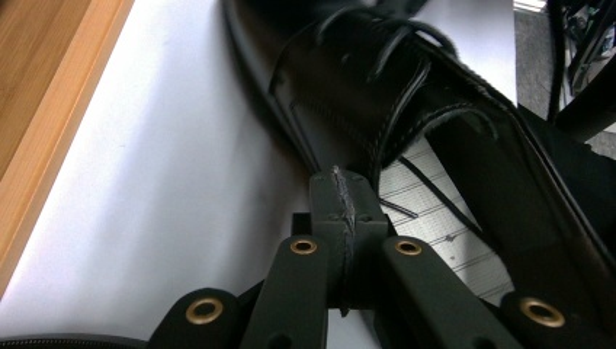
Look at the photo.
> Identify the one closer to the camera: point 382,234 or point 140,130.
Point 382,234.
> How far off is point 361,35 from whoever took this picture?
0.139 m.
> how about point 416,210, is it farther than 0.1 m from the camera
Yes.
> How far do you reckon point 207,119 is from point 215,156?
0.026 m.
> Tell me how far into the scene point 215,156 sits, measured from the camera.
0.195 m.
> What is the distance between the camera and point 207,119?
0.202 m.
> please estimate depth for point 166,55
0.212 m.
